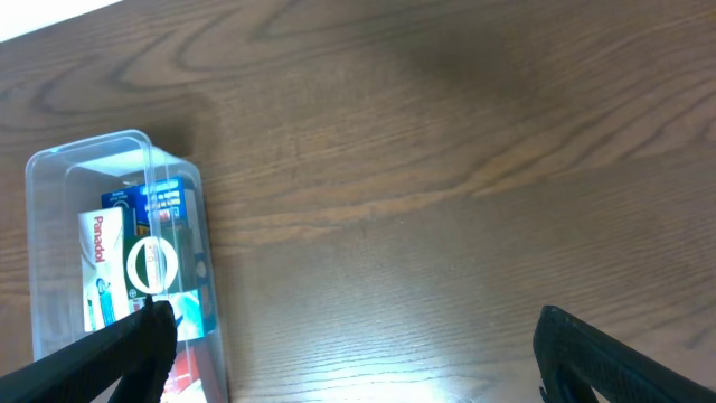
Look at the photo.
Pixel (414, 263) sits 37cm from the camera.
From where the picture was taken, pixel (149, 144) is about 34cm away.
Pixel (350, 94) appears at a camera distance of 40cm.
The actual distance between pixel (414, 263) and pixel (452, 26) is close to 26cm.
